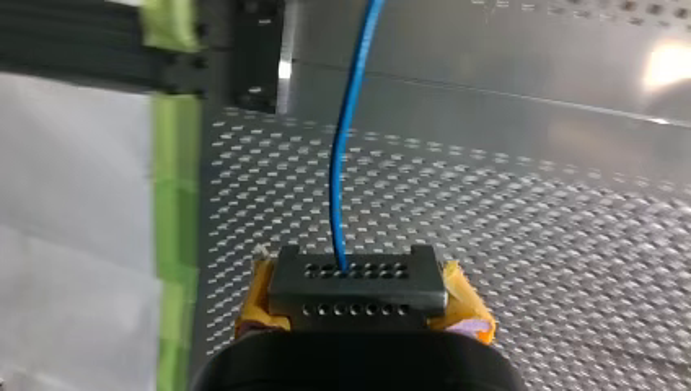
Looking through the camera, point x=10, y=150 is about 21.7 inches away.
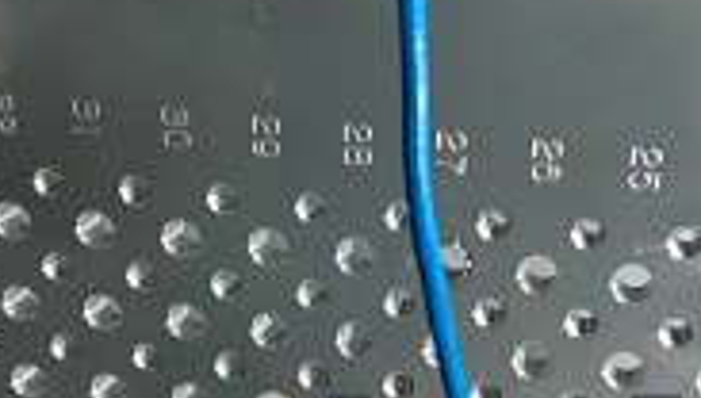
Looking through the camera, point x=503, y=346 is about 9.7 inches away.
